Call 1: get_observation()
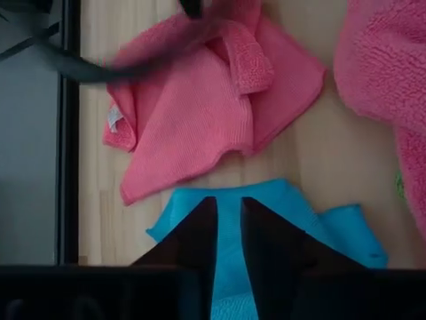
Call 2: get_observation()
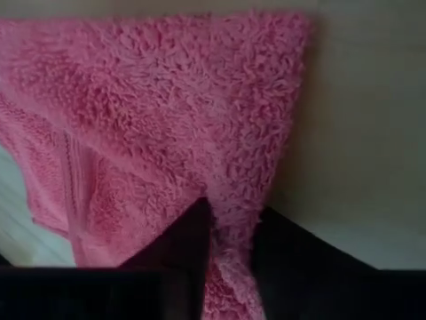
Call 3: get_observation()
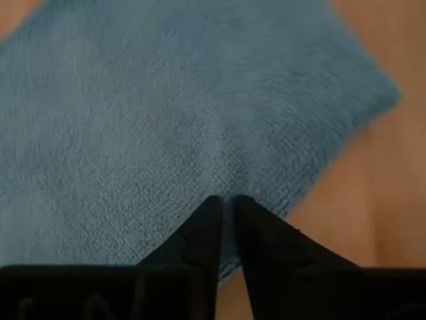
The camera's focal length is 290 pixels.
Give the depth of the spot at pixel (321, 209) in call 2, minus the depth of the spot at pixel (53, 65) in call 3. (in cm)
-3.4cm.
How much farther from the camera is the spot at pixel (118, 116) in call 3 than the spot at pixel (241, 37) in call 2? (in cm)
3.0cm.
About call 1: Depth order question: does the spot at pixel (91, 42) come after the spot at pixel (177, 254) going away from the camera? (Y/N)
Y.
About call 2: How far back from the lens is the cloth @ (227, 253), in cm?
~9.8cm.
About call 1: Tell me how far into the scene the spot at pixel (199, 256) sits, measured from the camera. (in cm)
~6.2cm.
